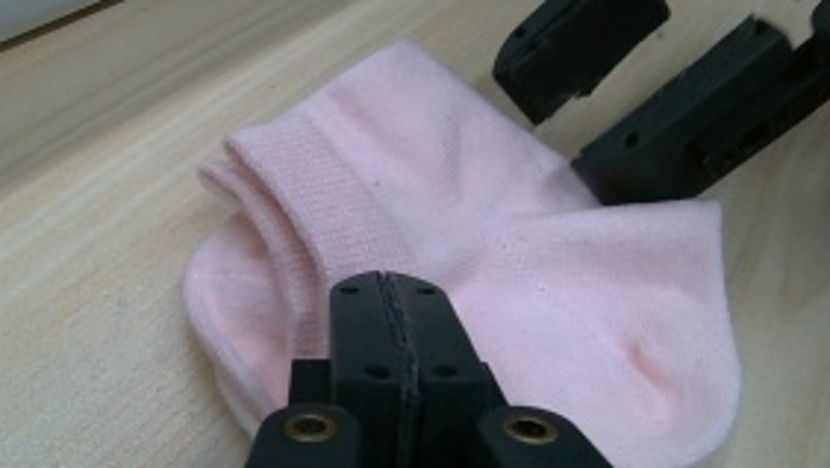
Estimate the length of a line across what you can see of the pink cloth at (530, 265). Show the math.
True size ~ 9.3 cm
Endpoints: (227, 222), (722, 293)
Size in pixels = sqrt((722 - 227)**2 + (293 - 222)**2) = 500 px
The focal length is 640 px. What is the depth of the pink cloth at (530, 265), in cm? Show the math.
Distance = focal length * true size / size in pixels = 640 * 9.3 / 500 = 11.9 cm
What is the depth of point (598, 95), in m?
0.19
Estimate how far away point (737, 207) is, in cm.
16.9
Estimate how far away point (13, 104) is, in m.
0.15
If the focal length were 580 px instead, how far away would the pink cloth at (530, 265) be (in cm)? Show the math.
Distance = focal length * true size / size in pixels = 580 * 9.3 / 500 = 10.8 cm
